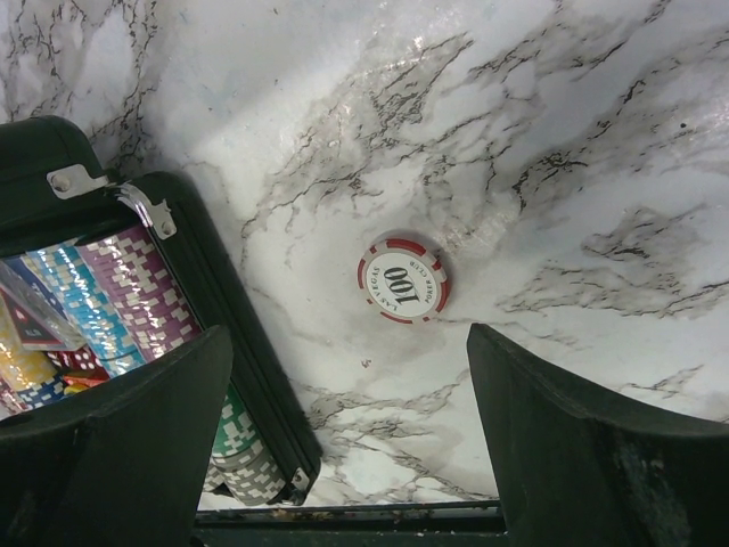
Which is nearest the camera out of point 139,35 and point 621,506?
=> point 621,506
i need the depth for point 641,172
(Unit: cm)
=> 13.8
Along the viewing direction, how far away is point 107,460 in cm?
=> 7.8
Point 32,397 or point 607,465: which one is nearer the camera?
=> point 607,465
i need the depth for point 604,76
(Unit: cm)
=> 12.9
